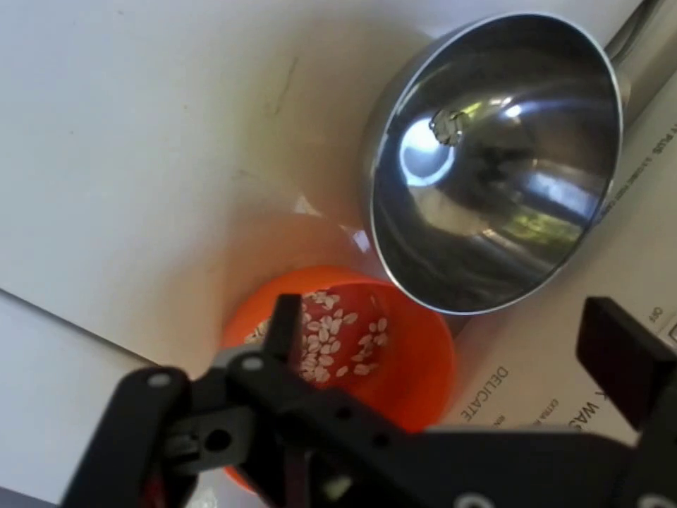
[request] depth from camera for point (28, 391)
A: 0.148 metres
B: 0.237 metres
[reply] B
[request] Of point (85, 375) and point (419, 460), which one is farther from the camera?
A: point (419, 460)
B: point (85, 375)
[reply] B
[request] Camera distance of point (173, 381)?
A: 0.058 metres
B: 0.017 metres
C: 0.032 metres
D: 0.106 metres
[reply] D
[request] How far is point (388, 114) from where the picture was taken?
A: 0.116 metres
B: 0.185 metres
C: 0.296 metres
D: 0.473 metres
[reply] B
[request] Estimate the camera's range to point (656, 352).
A: 0.030 metres
B: 0.125 metres
C: 0.015 metres
D: 0.061 metres
[reply] B
[request] Please tell me the depth of point (17, 468) as seen from the camera.
A: 1.037 metres
B: 0.247 metres
C: 0.506 metres
D: 2.125 metres
[reply] B
[request] If you stretched a string from point (28, 391) straight to point (17, 468), how long would it be?
A: 0.042 metres
B: 0.021 metres
[reply] A
